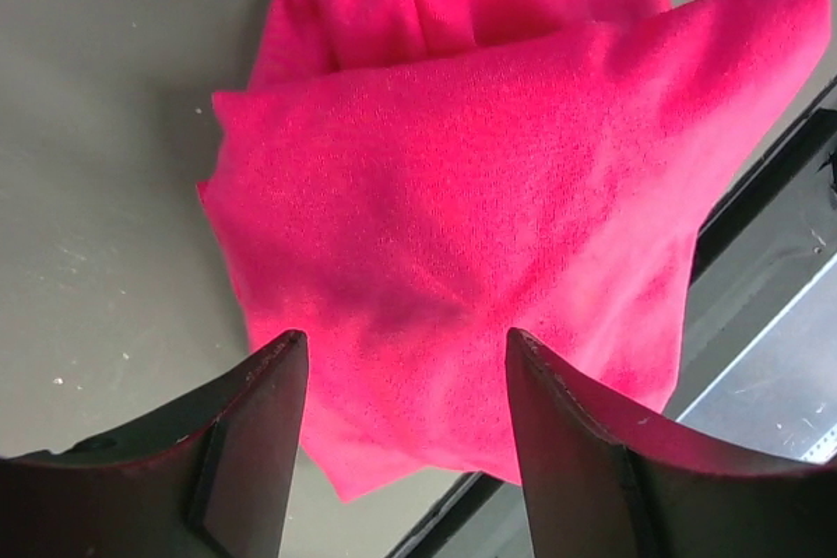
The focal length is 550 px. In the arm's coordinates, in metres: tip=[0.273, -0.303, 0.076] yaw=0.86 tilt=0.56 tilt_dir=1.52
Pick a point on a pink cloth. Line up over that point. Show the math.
Pink cloth: at (485, 139)
Going straight down, the gripper lands at: (397, 332)
Gap right in the image ≈ 0.017 m
Gap up in the image ≈ 0.057 m
Image right, in the arm's axes = (cos(yaw), sin(yaw)) = (cos(0.86), sin(0.86)) = (0.652, 0.758)
Image up, in the arm's axes = (-sin(yaw), cos(yaw)) = (-0.758, 0.652)
Move = gap right × image right + gap up × image up = 0.017 × (0.652, 0.758) + 0.057 × (-0.758, 0.652) = (-0.032, 0.050) m
New position = tip + move = (0.273, -0.303) + (-0.032, 0.050) = (0.241, -0.253) m
Length of the move = √((-0.032)² + 0.050²) = 0.059 m
Lined up before the move (within 0.02 m)? 0.059 ≥ 0.02, so no
